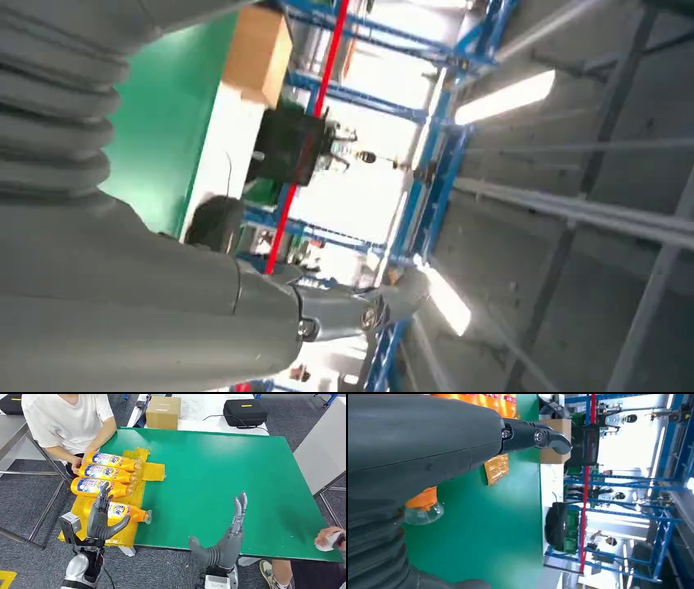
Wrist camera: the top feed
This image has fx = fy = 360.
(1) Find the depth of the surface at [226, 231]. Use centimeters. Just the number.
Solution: 109.4
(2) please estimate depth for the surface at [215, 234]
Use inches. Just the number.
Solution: 41.9
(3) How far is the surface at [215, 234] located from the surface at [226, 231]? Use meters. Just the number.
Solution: 0.038
